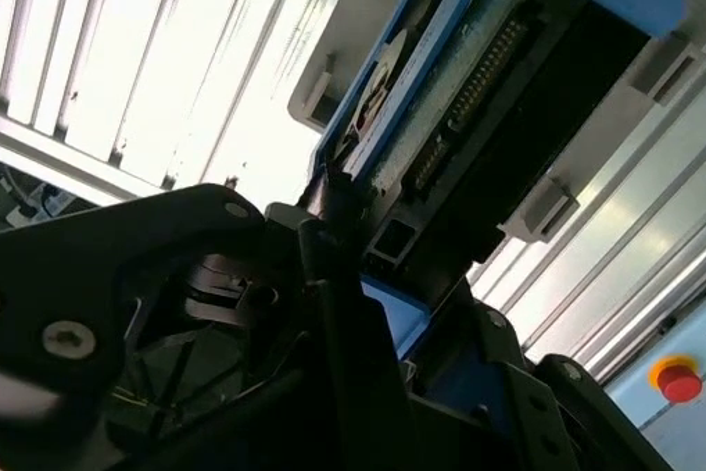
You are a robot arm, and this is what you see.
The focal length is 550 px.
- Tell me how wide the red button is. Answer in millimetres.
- About 29 millimetres.
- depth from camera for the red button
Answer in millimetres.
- About 418 millimetres.
